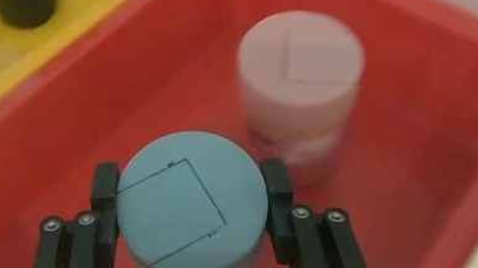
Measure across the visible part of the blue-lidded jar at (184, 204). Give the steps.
Actual size: about 4.6 cm
Endpoints: (117, 204), (267, 204)
Size in pixels = 267 - 117 = 150 px
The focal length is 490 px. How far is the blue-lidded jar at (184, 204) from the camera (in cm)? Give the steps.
Depth = focal length * actual size / size in pixels = 490 * 4.6 / 150 = 15.0 cm
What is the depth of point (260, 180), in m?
0.152
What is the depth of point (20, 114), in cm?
24.0
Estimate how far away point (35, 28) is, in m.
0.371
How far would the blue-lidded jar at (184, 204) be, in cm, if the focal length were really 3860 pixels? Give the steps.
Depth = focal length * actual size / size in pixels = 3860 * 4.6 / 150 = 118.4 cm
